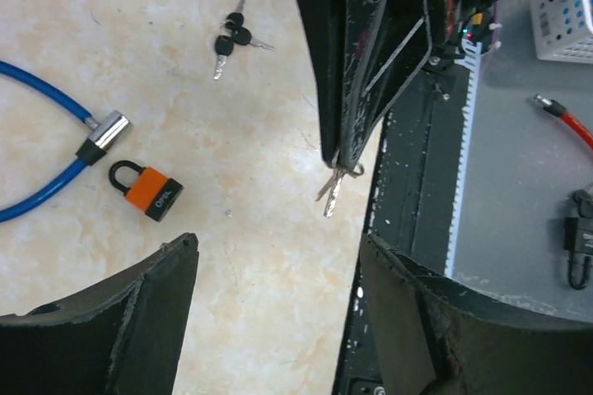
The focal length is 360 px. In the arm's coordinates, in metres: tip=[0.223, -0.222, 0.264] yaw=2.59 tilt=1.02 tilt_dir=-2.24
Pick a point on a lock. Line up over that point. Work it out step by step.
Lock: pixel (152, 193)
Spot straight below the gripper: (234, 245)
Offset right in the picture ≈ -0.086 m
Offset up in the picture ≈ 0.052 m
Picture right, in the arm's axes = (cos(yaw), sin(yaw)) = (cos(2.59), sin(2.59)) = (-0.852, 0.524)
Picture up, in the arm's axes = (-sin(yaw), cos(yaw)) = (-0.524, -0.852)
Move = offset right × picture right + offset up × picture up = -0.086 × (-0.852, 0.524) + 0.052 × (-0.524, -0.852) = (0.046, -0.089) m
New position = tip + move = (0.223, -0.222) + (0.046, -0.089) = (0.269, -0.311) m
Distance to move = √(0.046² + (-0.089)²) = 0.100 m
Lined up before the move (within 0.02 m)? 0.100 ≥ 0.02, so no
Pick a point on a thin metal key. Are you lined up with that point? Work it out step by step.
Thin metal key: pixel (242, 36)
Spot straight below the gripper: (234, 245)
Offset right in the picture ≈ 0.003 m
Offset up in the picture ≈ 0.247 m
Picture right, in the arm's axes = (cos(yaw), sin(yaw)) = (cos(2.59), sin(2.59)) = (-0.852, 0.524)
Picture up, in the arm's axes = (-sin(yaw), cos(yaw)) = (-0.524, -0.852)
Move = offset right × picture right + offset up × picture up = 0.003 × (-0.852, 0.524) + 0.247 × (-0.524, -0.852) = (-0.132, -0.209) m
New position = tip + move = (0.223, -0.222) + (-0.132, -0.209) = (0.091, -0.431) m
Distance to move = √((-0.132)² + (-0.209)²) = 0.247 m
Lined up (within 0.02 m)? 0.247 ≥ 0.02, so no
